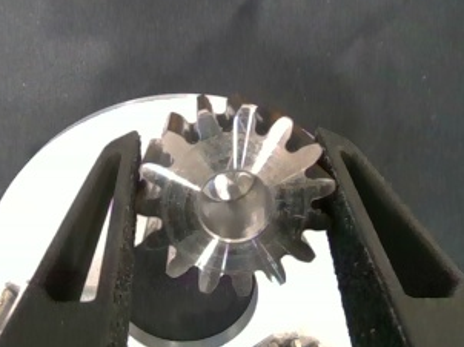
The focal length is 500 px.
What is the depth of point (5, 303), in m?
0.162
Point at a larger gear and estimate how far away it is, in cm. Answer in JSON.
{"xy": [231, 192], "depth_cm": 10.4}
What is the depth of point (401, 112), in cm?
15.5
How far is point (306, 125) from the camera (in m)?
0.156
